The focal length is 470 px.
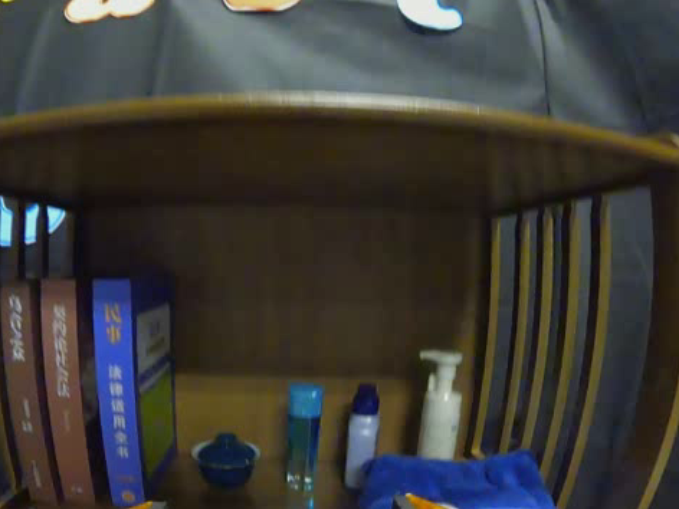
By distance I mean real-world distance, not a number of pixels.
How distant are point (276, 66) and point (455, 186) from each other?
720 millimetres

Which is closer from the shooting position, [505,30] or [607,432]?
[607,432]

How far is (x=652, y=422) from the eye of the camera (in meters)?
0.256

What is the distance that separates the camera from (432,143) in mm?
271

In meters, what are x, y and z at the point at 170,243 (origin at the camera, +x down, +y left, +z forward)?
(-0.020, 0.212, 0.570)

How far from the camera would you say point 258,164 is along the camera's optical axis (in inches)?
13.26

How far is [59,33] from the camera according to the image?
89.0cm

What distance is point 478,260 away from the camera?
59.1 cm

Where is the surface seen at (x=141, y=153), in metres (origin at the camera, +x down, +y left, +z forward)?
(-0.079, 0.125, 0.282)

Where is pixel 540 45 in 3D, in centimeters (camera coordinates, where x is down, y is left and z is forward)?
(-63.8, -53.4, 103.5)

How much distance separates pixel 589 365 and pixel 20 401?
51.6 centimetres

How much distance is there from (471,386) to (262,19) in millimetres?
980

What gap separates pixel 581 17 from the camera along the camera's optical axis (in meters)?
0.941

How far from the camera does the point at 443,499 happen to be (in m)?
0.325

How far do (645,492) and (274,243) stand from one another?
496 millimetres

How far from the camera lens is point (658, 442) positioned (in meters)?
0.244

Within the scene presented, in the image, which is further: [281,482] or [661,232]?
[281,482]

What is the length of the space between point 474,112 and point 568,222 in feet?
0.782

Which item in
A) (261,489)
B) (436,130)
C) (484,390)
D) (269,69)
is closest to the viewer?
(436,130)

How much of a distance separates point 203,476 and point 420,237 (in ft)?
1.371

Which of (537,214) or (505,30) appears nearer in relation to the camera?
(537,214)

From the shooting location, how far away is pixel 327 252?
58.1 centimetres

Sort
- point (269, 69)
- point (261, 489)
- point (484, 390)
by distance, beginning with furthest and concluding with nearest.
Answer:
point (269, 69) → point (484, 390) → point (261, 489)
